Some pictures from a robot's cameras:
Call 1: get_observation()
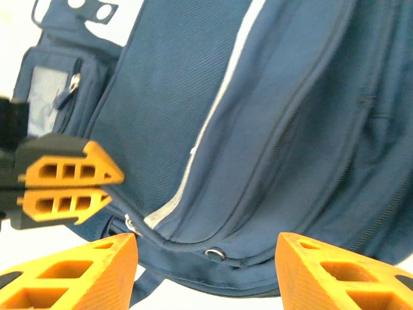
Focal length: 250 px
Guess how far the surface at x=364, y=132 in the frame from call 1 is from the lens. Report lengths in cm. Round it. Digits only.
15

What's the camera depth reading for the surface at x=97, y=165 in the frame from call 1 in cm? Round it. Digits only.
18

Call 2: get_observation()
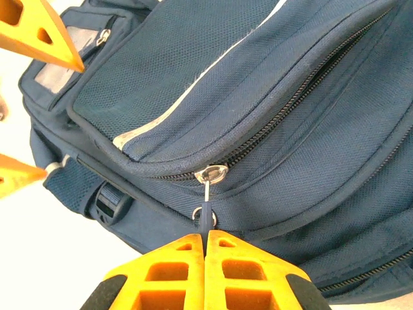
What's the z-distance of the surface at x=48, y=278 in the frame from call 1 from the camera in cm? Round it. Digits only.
7

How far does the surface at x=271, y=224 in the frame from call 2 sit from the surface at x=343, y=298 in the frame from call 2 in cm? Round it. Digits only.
6

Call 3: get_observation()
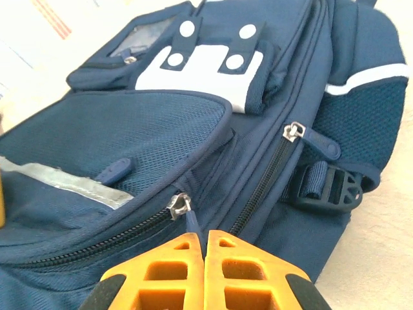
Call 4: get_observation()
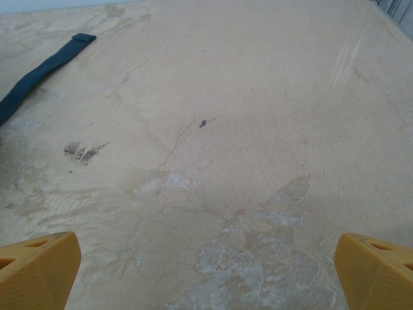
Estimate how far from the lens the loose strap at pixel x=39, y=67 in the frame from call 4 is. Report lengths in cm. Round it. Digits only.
27

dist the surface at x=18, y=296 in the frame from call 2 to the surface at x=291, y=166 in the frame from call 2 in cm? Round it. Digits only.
32

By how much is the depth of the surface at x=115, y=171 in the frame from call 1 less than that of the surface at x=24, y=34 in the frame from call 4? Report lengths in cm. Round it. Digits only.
14

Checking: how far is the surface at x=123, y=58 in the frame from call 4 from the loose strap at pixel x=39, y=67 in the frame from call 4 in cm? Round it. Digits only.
9

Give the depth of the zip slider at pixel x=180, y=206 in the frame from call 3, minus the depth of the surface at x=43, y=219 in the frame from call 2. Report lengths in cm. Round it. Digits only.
-19

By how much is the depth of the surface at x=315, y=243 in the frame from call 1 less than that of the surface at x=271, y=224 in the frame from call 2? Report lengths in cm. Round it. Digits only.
4

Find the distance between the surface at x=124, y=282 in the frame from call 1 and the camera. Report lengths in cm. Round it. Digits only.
8

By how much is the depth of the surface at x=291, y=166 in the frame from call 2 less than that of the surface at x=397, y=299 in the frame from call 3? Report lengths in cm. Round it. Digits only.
6

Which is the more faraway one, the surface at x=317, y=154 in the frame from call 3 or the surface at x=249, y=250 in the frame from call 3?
surface at x=317, y=154 in the frame from call 3

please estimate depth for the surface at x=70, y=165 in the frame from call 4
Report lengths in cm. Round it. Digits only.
19

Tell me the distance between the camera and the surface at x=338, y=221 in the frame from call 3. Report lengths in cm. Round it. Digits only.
17

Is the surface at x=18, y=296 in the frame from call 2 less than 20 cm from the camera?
no

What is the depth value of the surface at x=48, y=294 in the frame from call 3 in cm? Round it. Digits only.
11

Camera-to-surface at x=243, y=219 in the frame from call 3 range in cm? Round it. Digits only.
13

